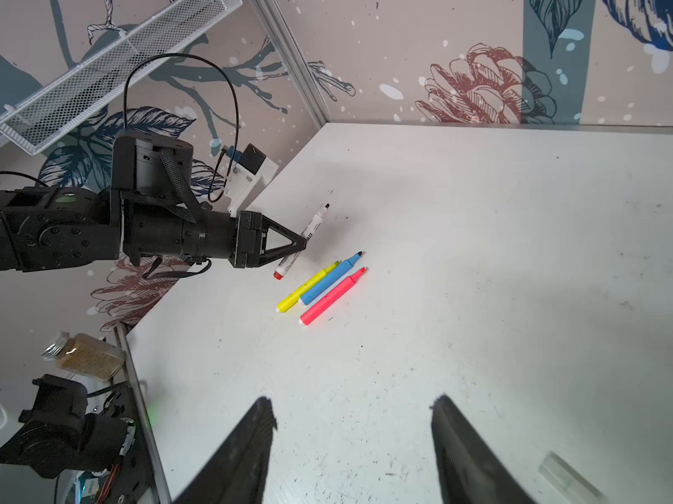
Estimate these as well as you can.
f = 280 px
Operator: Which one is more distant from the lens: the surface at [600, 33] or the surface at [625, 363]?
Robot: surface at [600, 33]
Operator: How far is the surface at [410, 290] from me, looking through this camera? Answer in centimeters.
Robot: 38
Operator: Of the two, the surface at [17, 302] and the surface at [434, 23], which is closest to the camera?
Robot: surface at [434, 23]
